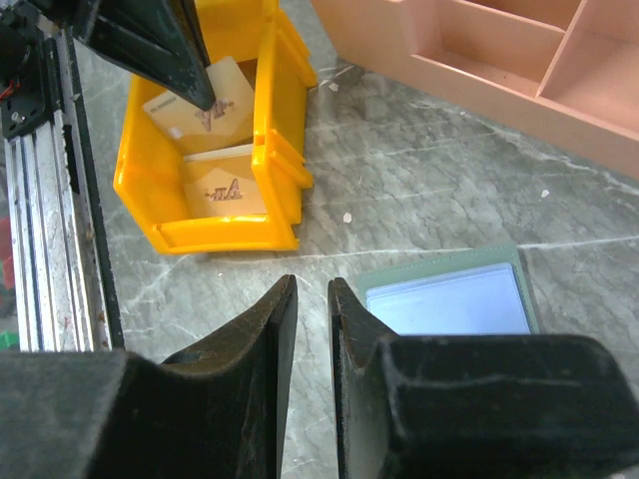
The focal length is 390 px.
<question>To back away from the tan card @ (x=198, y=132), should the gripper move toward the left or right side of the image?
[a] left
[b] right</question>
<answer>b</answer>
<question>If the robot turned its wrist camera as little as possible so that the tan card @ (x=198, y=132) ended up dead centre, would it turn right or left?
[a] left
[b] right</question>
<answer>a</answer>
